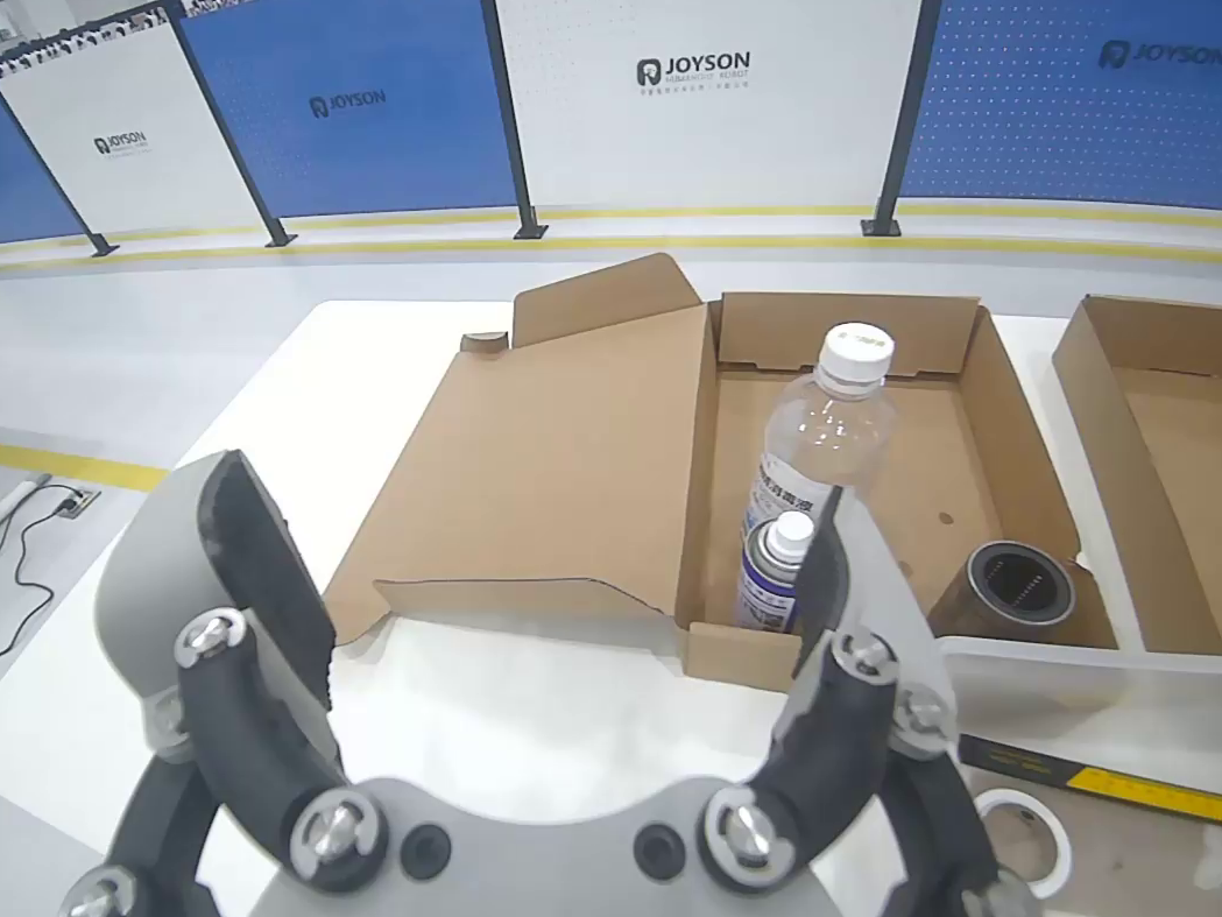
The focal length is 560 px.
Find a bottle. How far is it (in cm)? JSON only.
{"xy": [830, 422], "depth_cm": 27.2}
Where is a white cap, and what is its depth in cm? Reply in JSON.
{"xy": [856, 354], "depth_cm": 25.0}
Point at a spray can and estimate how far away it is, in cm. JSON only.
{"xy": [772, 550], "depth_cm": 27.8}
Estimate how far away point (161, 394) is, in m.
2.054
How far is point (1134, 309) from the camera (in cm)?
41.2
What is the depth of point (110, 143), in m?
2.890
